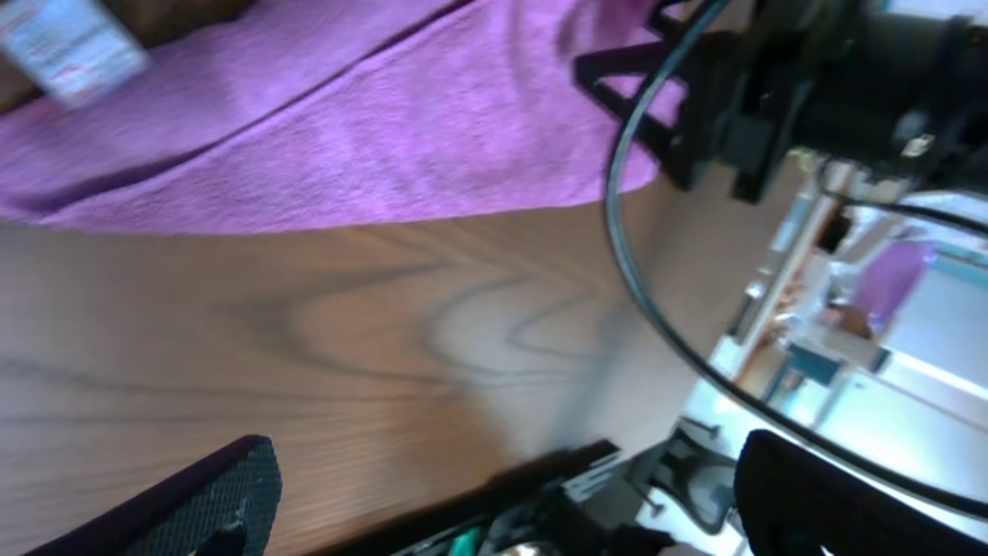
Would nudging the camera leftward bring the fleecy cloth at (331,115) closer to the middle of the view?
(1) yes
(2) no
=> 1
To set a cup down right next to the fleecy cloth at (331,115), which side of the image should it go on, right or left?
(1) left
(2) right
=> 1
